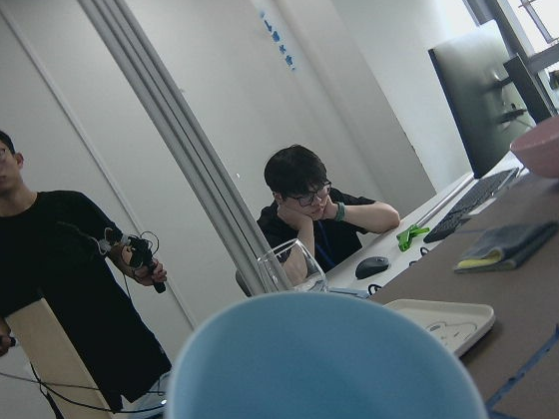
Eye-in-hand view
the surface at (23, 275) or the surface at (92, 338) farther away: surface at (92, 338)
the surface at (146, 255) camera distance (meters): 1.38
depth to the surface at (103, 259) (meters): 1.63
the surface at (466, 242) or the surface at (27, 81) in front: surface at (466, 242)
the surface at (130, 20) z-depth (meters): 0.75
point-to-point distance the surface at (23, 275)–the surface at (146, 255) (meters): 0.33
